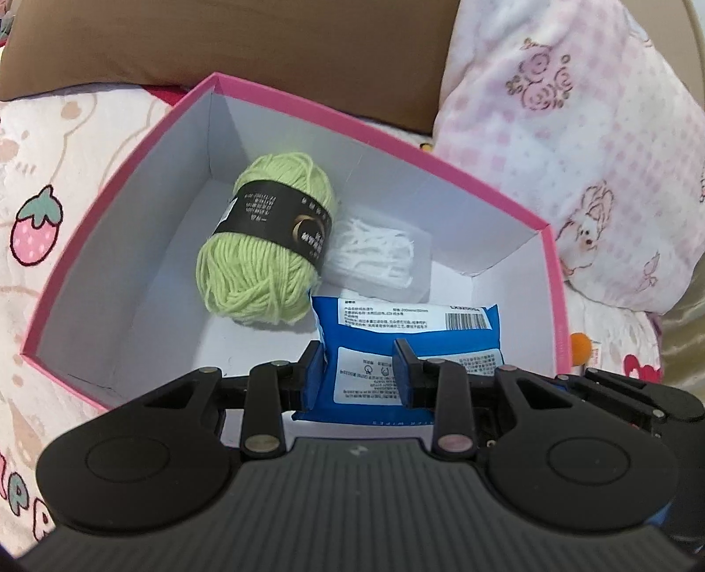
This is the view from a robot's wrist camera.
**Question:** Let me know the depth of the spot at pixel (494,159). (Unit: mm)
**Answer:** About 268 mm.

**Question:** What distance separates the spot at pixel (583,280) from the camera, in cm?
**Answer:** About 36.7 cm.

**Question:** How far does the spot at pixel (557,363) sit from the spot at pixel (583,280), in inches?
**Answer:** About 9.8 in.

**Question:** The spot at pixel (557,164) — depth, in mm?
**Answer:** About 276 mm.

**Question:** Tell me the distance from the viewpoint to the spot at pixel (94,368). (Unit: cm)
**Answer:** About 13.5 cm.

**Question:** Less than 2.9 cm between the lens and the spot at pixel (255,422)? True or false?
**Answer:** False.

